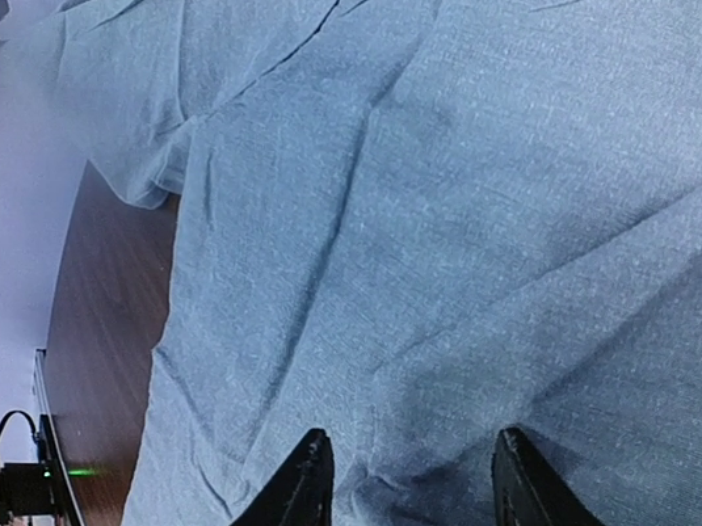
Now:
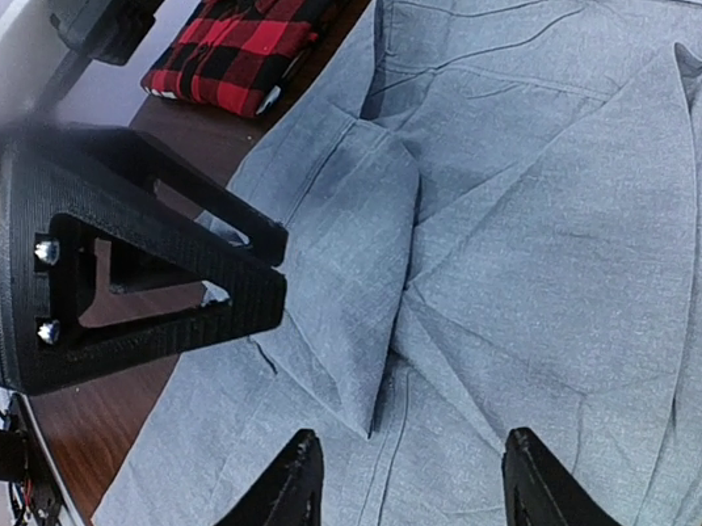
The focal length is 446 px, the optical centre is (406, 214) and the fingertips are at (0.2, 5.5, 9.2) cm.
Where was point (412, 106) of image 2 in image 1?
[412, 33]
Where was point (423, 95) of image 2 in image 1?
[433, 5]
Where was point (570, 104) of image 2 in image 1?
out of view
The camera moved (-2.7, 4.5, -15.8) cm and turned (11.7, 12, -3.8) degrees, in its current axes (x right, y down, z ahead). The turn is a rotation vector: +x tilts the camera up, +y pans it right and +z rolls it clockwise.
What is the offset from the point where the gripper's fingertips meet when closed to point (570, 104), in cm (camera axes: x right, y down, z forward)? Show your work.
Same point in image 1: out of view, so can't triangulate
Estimated depth ≈ 24.9 cm
Right of the camera ≈ 9.8 cm
Down from the camera ≈ -6.6 cm
From the fingertips = (right, down, depth) − fingertips = (9.8, -6.6, 24.9) − (0.2, 5.5, 9.2) = (9.6, -12.1, 15.7) cm
Would closing now pinch that exact spot? no
